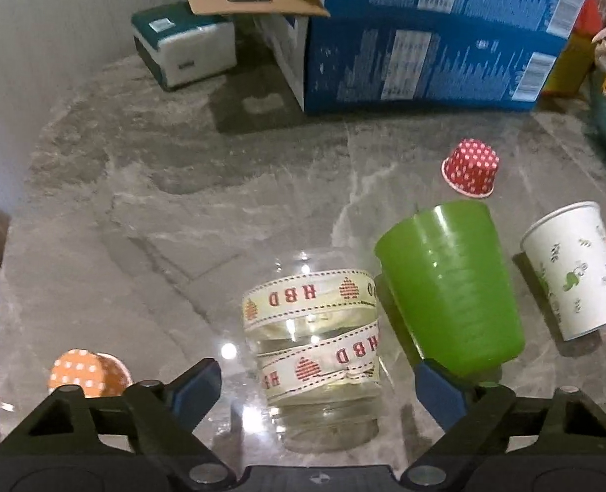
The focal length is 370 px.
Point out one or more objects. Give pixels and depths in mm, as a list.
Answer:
- white paper cup [575,270]: 187 mm
- grey marble table [168,206]: 262 mm
- green cup [453,285]: 166 mm

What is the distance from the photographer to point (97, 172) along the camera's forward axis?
0.929ft

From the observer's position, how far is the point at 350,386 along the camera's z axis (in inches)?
5.55

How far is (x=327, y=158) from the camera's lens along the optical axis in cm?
29.7

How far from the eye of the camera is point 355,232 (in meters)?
0.254

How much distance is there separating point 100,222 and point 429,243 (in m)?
0.230

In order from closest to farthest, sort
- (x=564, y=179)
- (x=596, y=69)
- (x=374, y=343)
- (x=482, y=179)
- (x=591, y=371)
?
(x=374, y=343) < (x=591, y=371) < (x=482, y=179) < (x=564, y=179) < (x=596, y=69)

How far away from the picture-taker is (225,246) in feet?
0.795

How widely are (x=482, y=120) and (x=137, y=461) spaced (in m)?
0.418

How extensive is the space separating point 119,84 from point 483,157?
0.397m

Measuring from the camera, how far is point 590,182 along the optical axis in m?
0.319

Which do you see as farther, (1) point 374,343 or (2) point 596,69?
(2) point 596,69

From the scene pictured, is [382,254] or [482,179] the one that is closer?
[382,254]

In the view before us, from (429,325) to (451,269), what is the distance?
0.098 feet

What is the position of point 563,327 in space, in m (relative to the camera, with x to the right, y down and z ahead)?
(0.173, 0.050, 0.196)

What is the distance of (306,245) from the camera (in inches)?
9.68

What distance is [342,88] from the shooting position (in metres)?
0.313

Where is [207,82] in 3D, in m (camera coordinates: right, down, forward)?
(-0.103, -0.180, 0.365)
